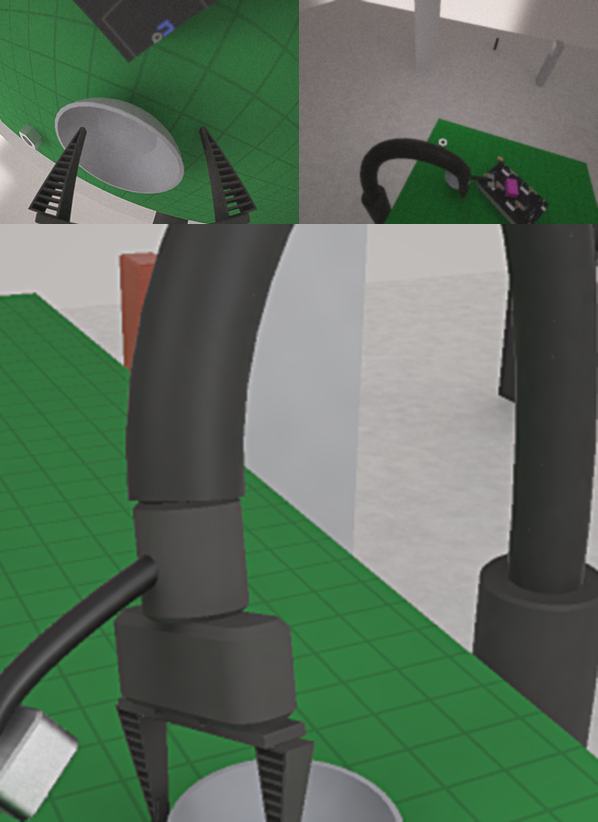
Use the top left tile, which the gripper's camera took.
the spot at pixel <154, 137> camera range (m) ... 0.130
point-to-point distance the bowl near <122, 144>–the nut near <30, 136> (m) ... 0.169
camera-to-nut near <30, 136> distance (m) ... 0.195
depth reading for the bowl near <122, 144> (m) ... 0.148
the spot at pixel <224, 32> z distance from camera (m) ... 0.071
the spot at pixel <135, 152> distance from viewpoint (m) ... 0.150
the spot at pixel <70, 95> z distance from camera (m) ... 0.132
